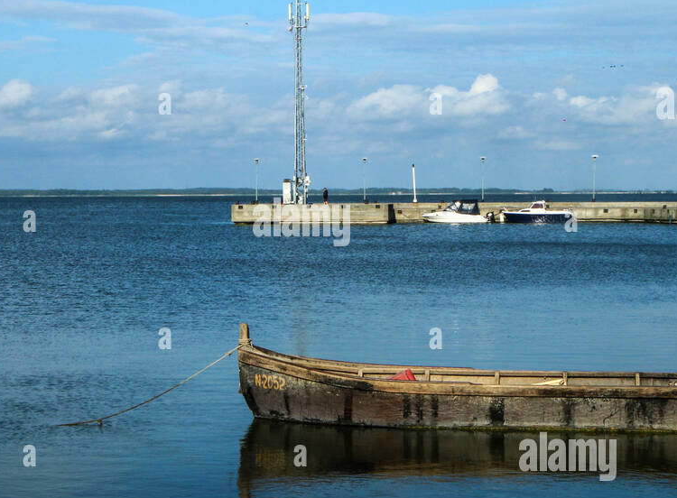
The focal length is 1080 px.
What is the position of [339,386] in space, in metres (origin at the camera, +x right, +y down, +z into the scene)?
(0.03, 3.61, 28.41)

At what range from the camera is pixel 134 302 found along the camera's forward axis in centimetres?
6017

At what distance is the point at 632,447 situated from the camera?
27.0m

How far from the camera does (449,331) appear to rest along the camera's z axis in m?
47.7

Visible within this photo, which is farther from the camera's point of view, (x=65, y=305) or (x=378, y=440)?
(x=65, y=305)

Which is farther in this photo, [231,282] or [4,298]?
[231,282]

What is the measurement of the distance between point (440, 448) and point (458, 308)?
30.4 metres

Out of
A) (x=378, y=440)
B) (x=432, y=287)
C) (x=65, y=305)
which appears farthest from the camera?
(x=432, y=287)

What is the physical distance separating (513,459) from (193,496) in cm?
799

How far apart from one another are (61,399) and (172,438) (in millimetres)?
6470

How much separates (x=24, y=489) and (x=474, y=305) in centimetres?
3834

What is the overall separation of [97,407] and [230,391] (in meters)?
4.54

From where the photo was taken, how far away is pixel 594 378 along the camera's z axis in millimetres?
29110

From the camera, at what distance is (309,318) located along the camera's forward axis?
5194 cm

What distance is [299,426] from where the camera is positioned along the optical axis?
29.1 metres

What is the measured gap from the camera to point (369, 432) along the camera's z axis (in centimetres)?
2842

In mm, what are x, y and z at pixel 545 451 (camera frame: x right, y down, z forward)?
(5098, 4996, 26825)

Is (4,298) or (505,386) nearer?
(505,386)

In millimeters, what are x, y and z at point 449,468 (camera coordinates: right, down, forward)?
(2585, 5107, 25205)

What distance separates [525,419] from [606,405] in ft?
6.75

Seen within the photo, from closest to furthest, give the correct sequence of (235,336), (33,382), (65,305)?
1. (33,382)
2. (235,336)
3. (65,305)

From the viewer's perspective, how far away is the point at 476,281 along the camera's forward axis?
245 feet

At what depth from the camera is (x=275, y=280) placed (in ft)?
250
